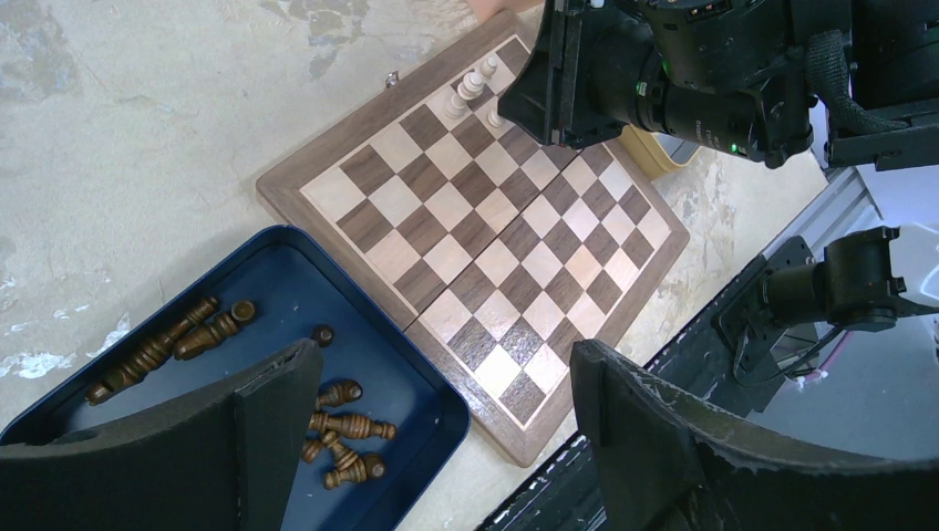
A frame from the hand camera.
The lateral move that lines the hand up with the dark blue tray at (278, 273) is 130 mm to the left.
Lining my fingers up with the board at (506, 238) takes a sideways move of 32 mm to the right.
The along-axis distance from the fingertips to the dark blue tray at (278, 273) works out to 139 mm.
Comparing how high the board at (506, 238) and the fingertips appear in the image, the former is higher.
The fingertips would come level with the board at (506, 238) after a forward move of 200 mm.
